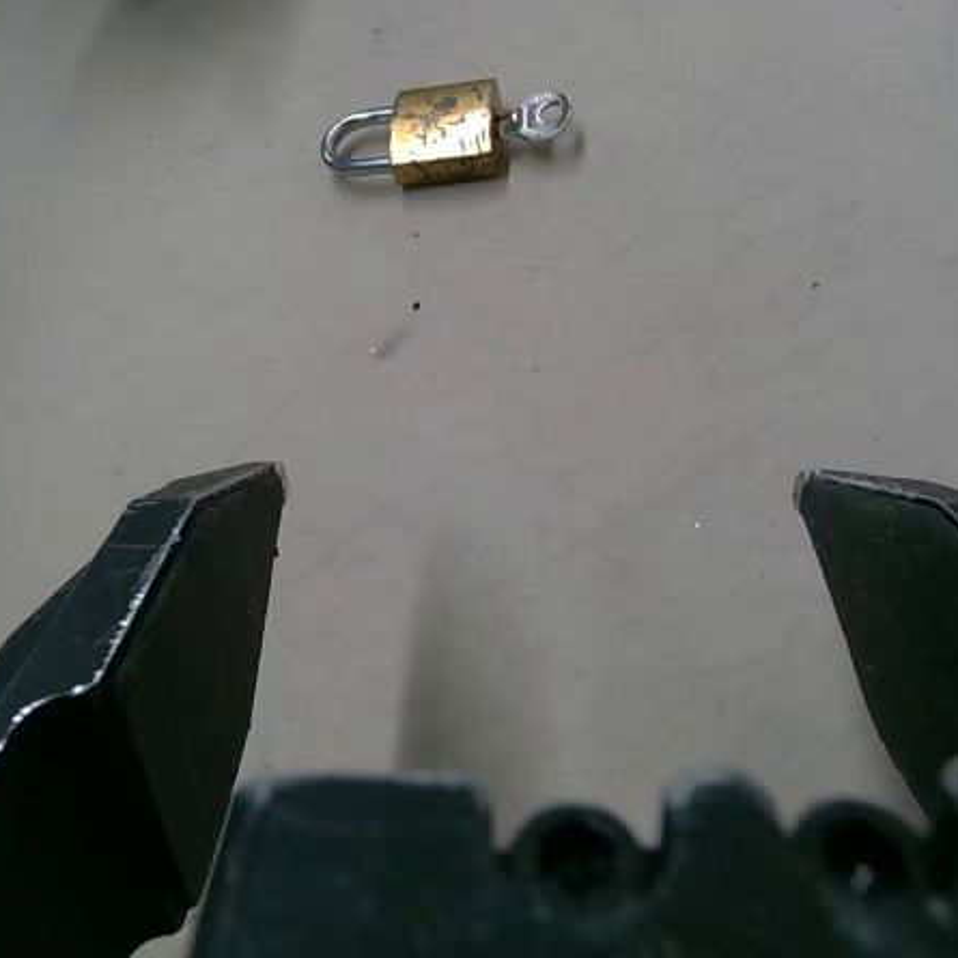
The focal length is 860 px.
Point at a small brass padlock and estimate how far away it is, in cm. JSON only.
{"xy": [453, 130], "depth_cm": 18.2}
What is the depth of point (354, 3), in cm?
22.4
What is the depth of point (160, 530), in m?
0.071
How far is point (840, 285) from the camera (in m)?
0.155
